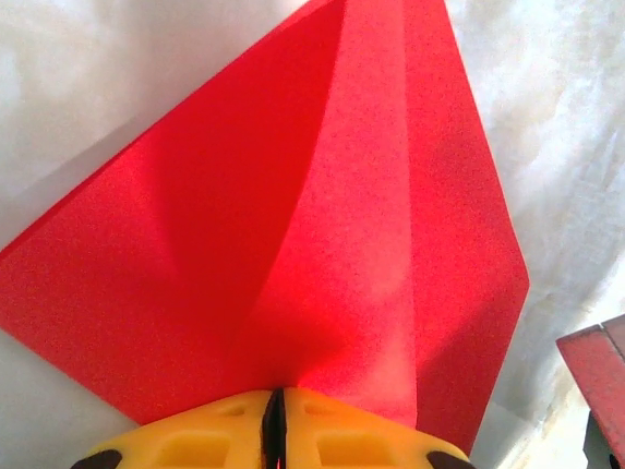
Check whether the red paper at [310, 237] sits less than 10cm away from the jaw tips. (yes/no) yes
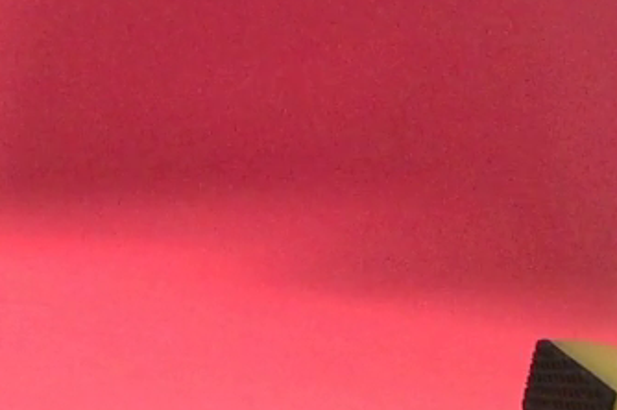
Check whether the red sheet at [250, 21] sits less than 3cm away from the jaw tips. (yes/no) no
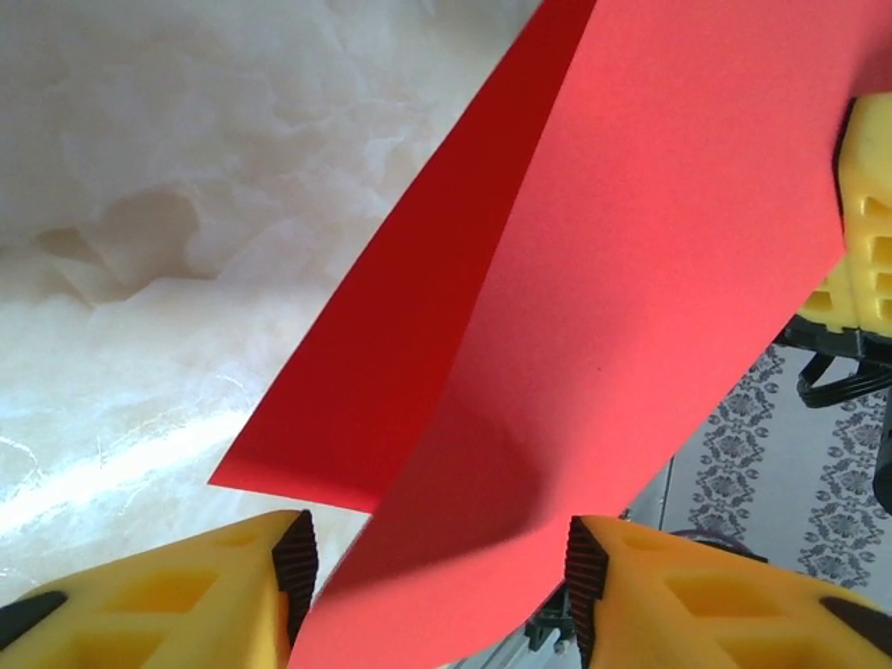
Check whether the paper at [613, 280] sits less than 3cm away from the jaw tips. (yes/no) no
